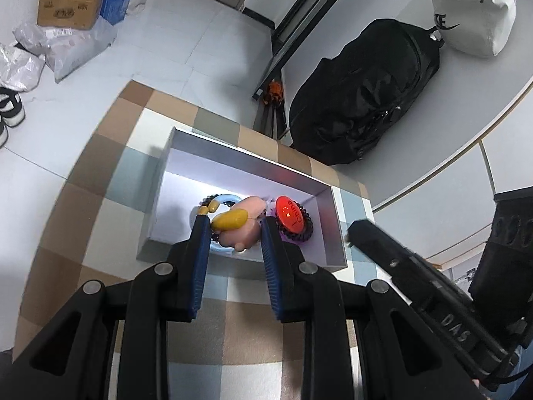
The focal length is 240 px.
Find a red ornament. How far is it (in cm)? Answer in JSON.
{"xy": [289, 215], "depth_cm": 22.9}
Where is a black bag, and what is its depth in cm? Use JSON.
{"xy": [355, 94], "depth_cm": 45.0}
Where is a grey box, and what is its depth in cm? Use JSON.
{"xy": [199, 168], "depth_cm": 22.7}
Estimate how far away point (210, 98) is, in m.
1.028
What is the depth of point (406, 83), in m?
0.366
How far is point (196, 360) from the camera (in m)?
0.143
